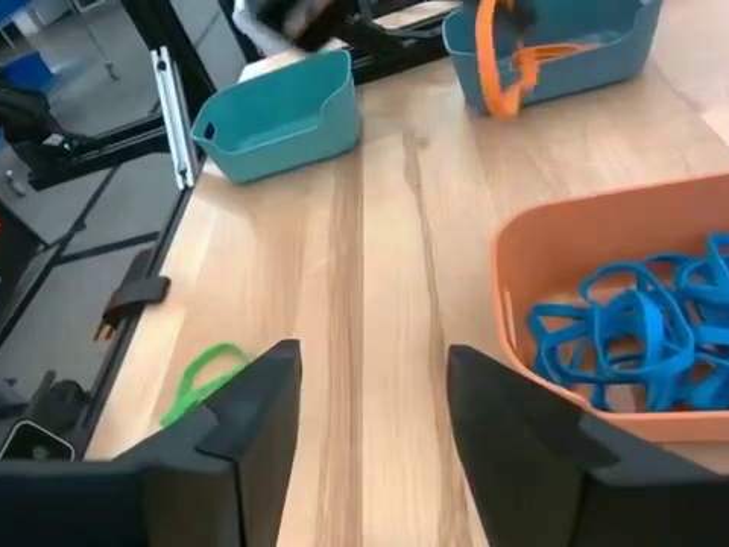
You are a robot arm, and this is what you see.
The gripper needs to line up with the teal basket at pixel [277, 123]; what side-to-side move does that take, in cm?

Approximately 6.8 centimeters to the left.

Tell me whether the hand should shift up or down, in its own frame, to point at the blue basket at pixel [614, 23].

Move the gripper up.

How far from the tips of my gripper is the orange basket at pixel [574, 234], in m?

The gap is 0.172 meters.

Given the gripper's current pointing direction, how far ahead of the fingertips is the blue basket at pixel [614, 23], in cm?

About 36.7 centimeters, forward only.

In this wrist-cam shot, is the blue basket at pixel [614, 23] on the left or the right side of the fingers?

Hmm, right.

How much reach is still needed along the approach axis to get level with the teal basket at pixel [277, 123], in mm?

442 millimeters along the approach axis.

